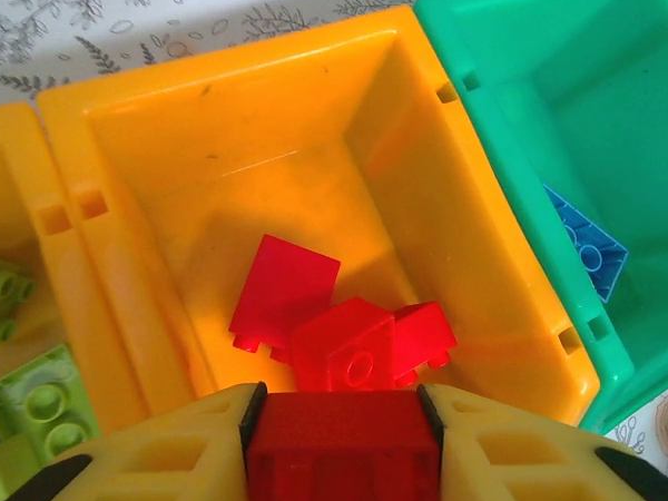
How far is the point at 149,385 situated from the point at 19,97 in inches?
6.20

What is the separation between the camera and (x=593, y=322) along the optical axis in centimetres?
13.6

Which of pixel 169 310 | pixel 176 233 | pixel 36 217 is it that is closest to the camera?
pixel 36 217

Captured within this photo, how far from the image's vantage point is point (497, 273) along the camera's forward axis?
0.141 m

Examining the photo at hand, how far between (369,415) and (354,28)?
119 mm

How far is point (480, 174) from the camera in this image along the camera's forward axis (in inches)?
5.48

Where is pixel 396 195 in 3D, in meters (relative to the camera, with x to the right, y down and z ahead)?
(0.027, -0.023, 0.183)

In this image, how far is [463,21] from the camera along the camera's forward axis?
0.511ft

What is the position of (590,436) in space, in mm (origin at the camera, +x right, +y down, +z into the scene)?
(39, 29, 66)

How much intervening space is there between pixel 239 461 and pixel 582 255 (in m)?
0.195

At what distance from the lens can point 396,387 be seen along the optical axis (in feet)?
0.566

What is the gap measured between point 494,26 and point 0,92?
20.9 cm

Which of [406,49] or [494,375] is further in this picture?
[494,375]

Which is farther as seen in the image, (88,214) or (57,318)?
(57,318)

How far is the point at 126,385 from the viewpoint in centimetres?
10.6

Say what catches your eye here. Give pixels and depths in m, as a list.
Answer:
- red lego (341, 458): 0.071 m
- green container (552, 68): 0.230 m
- blue lego (586, 246): 0.207 m

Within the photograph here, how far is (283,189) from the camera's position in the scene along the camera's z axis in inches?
7.95

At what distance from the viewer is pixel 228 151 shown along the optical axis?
17.4 cm
